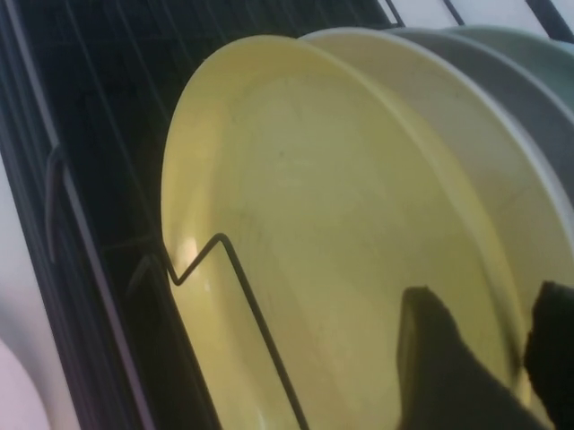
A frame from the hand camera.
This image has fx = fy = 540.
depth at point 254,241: 227 millimeters
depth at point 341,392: 199 millimeters
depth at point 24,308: 272 millimeters
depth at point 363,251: 180 millimeters
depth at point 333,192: 187 millimeters
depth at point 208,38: 367 millimeters
